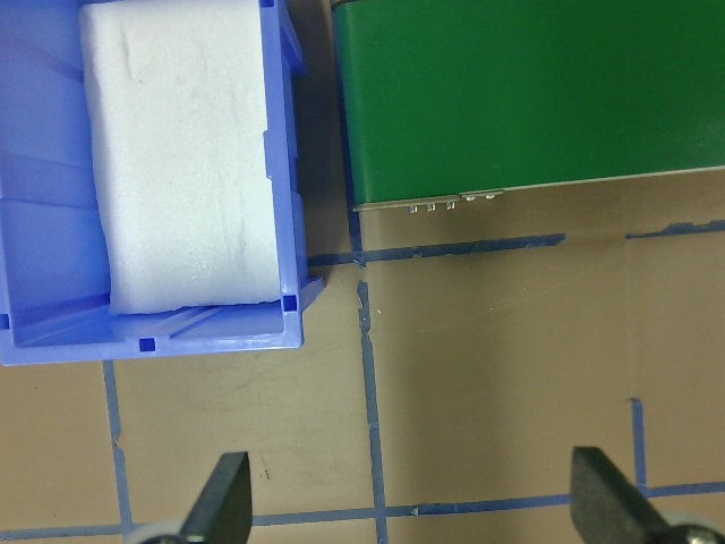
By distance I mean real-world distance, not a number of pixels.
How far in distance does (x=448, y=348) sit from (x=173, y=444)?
27.0 cm

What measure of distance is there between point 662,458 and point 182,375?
44.6cm

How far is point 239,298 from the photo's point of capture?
444 millimetres

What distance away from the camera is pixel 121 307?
1.459 feet

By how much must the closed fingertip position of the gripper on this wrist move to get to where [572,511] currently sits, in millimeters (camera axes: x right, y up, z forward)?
(45, -8, -15)

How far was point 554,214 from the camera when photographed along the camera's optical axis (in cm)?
46.6

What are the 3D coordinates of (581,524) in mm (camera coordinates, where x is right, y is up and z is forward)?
(57, -66, 138)

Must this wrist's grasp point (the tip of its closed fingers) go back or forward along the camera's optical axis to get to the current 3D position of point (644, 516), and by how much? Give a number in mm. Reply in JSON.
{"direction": "back", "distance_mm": 50}

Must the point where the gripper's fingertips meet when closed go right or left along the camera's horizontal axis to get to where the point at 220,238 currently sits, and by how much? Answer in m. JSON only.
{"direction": "left", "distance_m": 0.134}

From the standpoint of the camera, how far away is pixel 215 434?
488 mm

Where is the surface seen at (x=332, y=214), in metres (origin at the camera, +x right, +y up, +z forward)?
(-0.030, 0.053, 0.471)

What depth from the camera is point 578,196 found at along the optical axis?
465mm

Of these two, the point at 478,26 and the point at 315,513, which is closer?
the point at 478,26

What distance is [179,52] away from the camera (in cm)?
43.1

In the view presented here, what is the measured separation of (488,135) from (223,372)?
30.9 centimetres

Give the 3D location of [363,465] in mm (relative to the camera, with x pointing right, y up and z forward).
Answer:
(-2, -177, 487)

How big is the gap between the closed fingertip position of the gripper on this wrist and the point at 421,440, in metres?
0.34

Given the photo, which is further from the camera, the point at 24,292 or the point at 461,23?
the point at 461,23

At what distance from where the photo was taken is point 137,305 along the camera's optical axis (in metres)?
0.44

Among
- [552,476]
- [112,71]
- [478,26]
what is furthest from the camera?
[552,476]

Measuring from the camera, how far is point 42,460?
49.4 cm

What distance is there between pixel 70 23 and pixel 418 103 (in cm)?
29.3

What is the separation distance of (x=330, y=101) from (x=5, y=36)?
0.24m

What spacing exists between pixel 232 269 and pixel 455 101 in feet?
0.73

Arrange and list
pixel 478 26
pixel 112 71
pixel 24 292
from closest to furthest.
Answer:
1. pixel 24 292
2. pixel 478 26
3. pixel 112 71

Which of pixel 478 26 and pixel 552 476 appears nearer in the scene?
pixel 478 26

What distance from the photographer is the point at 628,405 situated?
0.48 meters
